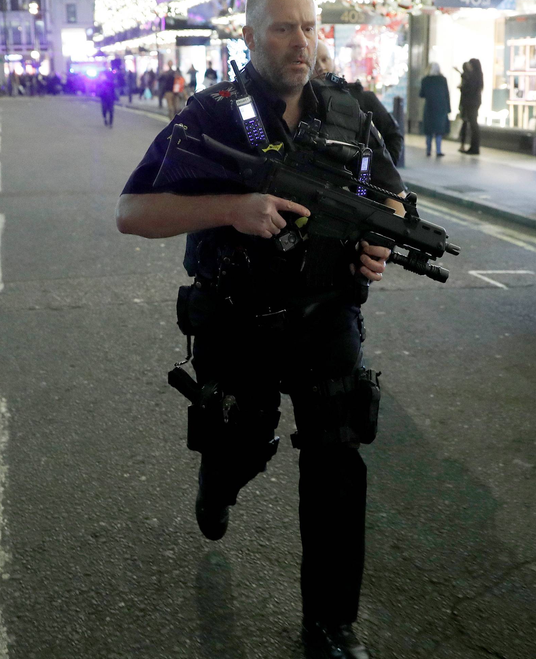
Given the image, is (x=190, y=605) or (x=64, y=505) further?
(x=64, y=505)

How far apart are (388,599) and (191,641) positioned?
0.66 m

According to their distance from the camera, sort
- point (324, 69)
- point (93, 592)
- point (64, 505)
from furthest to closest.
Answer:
point (324, 69), point (64, 505), point (93, 592)

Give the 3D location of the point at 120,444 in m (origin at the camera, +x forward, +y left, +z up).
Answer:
(4.45, 0.70, -0.54)

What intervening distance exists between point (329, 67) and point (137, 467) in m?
4.22

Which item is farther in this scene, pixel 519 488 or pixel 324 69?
pixel 324 69

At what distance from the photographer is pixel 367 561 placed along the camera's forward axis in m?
3.33

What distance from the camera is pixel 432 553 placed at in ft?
11.1

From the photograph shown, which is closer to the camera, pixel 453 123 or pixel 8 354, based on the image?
pixel 8 354

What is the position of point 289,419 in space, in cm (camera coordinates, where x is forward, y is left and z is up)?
(480, -11, -47)

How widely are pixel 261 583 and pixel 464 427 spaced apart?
179 cm

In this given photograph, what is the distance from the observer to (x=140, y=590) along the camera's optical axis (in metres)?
3.16

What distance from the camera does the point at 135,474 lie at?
411 centimetres

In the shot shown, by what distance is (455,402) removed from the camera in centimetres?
499

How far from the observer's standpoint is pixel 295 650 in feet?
9.23

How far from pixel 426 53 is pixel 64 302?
1872cm

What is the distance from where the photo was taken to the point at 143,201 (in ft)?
8.91

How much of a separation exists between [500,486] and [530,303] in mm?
3449

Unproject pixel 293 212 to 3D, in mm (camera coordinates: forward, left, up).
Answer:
(2612, -71, 328)

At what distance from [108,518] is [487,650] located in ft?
5.23

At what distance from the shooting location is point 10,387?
17.5ft

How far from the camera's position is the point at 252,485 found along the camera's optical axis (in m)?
4.02

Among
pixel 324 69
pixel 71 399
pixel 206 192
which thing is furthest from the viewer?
pixel 324 69
